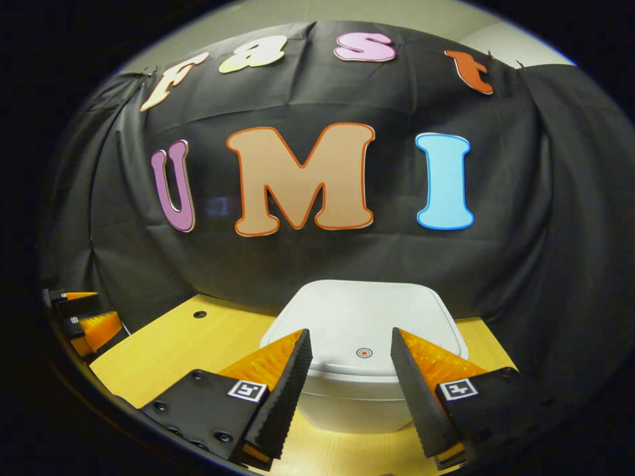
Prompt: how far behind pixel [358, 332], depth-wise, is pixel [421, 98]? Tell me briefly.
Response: About 214 mm further away.

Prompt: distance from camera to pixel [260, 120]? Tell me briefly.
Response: Roughly 449 mm.

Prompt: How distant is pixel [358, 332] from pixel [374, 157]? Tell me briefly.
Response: Around 440 mm, point to point.

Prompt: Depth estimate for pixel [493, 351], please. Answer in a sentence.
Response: That's 324 mm.

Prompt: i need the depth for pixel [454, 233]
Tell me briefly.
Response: 459 mm.

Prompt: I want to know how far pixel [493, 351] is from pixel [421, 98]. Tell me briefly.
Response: Close to 798 mm.

